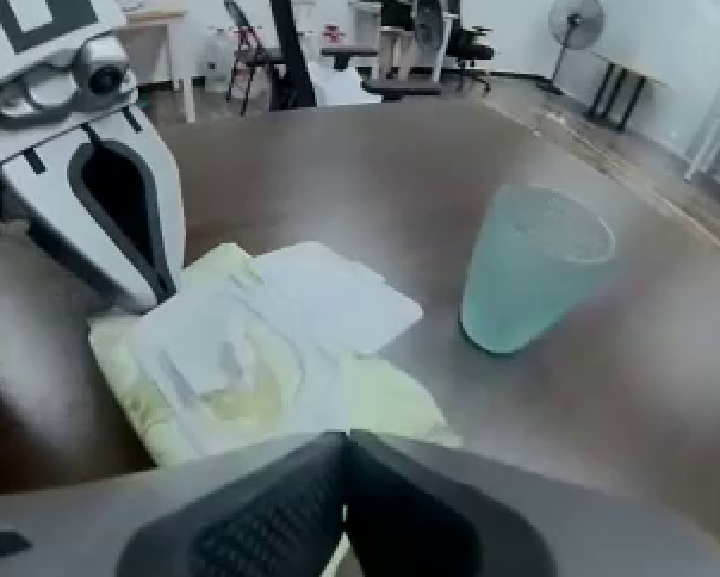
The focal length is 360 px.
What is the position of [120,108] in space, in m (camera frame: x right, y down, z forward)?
(-0.135, -0.100, 0.164)

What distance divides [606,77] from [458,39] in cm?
203.1

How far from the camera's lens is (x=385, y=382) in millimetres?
165

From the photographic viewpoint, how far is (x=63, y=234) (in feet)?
0.441

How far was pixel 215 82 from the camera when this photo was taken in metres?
2.674

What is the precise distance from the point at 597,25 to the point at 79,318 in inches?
234.88

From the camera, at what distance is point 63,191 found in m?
0.135

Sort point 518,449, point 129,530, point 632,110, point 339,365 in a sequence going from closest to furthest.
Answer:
point 129,530, point 339,365, point 518,449, point 632,110

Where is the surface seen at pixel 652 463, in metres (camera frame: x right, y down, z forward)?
(0.199, 0.123, 0.197)

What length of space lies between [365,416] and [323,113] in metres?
0.501

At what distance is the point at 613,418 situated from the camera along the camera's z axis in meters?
0.220

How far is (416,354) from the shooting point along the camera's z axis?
9.51 inches

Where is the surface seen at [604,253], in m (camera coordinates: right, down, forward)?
(0.140, -0.018, 0.183)

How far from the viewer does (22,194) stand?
4.69 inches

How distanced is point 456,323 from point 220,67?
3275mm

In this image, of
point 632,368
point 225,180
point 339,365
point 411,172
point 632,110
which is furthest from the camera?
point 632,110

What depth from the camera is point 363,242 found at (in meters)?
0.313

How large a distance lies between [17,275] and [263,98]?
2.839 m

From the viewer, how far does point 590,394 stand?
23.2 centimetres

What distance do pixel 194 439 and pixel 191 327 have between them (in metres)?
0.054

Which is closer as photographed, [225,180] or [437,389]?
[437,389]

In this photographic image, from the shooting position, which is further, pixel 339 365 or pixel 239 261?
pixel 239 261

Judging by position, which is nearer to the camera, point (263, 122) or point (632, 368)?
point (632, 368)
